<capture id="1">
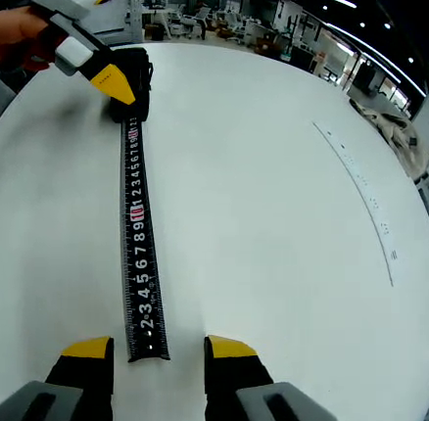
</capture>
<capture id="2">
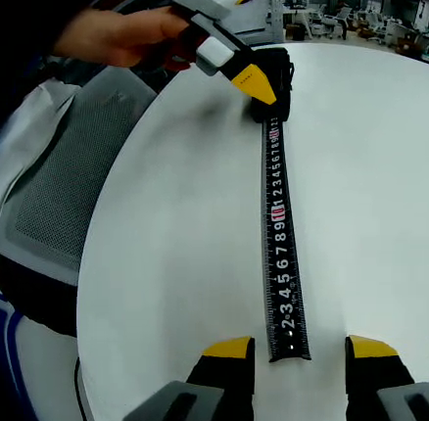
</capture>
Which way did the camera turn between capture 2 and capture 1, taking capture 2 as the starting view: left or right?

Right

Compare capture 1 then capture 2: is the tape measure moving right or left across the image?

Right

